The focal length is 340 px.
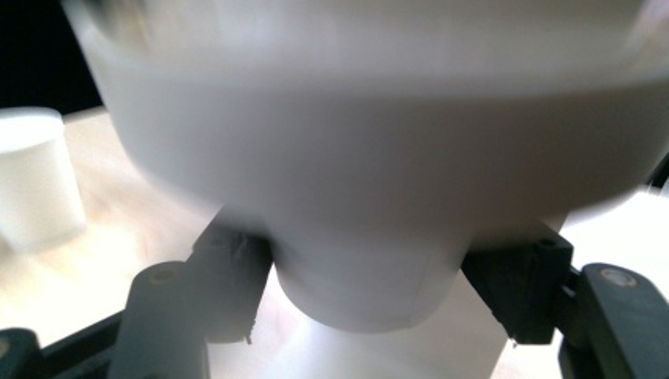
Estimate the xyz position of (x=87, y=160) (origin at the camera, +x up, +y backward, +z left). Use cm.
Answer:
(3.5, -41.0, 29.7)

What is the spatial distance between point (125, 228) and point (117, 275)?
6.2cm

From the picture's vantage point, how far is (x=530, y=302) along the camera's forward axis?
0.234 ft

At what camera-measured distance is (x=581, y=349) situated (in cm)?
6.4

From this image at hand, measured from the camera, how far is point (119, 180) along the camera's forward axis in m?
0.370

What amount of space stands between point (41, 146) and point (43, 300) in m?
0.108

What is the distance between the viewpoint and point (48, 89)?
62.6 centimetres

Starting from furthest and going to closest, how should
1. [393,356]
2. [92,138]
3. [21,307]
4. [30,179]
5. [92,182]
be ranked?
[92,138], [92,182], [30,179], [21,307], [393,356]

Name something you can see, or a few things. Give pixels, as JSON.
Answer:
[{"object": "lowest cup", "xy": [366, 288]}, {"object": "blurred funnel", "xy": [379, 158]}]

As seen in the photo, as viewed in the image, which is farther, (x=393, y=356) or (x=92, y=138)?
(x=92, y=138)

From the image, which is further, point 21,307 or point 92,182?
point 92,182

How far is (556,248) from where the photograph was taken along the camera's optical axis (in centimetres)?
6.8

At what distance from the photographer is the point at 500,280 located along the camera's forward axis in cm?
7.9

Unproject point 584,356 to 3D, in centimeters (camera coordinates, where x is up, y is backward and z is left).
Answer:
(-3.1, -6.3, -4.7)

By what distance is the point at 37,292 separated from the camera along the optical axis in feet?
0.780

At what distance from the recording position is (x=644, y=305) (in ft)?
0.180

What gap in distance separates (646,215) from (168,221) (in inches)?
18.16

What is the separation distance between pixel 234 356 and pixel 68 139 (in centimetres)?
42.6
